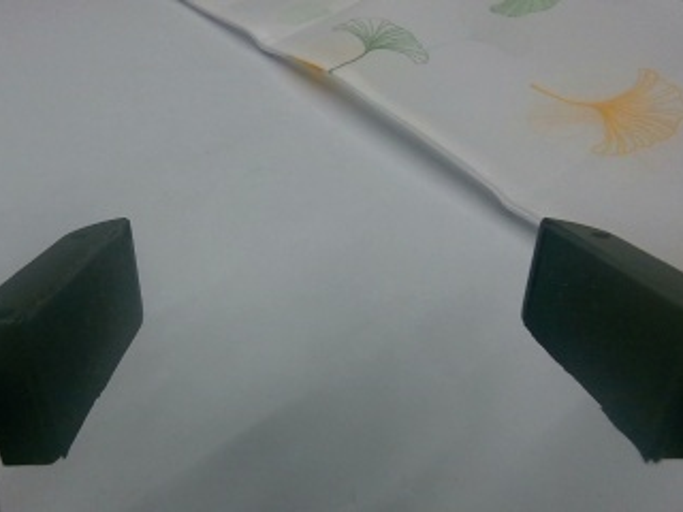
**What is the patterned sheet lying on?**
It is lying on a plain, pale surface.

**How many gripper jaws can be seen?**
Two gripper jaws can be seen.

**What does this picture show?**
A gripper's two dark jaws are open above a plain pale surface, with the edge of a white leaf-patterned cloth or sheet at the upper right.

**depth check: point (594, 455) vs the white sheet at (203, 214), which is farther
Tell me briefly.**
The white sheet at (203, 214) is deeper.

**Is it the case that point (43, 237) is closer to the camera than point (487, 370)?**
No.

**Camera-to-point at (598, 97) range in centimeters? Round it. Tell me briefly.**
Its depth is about 23 cm.

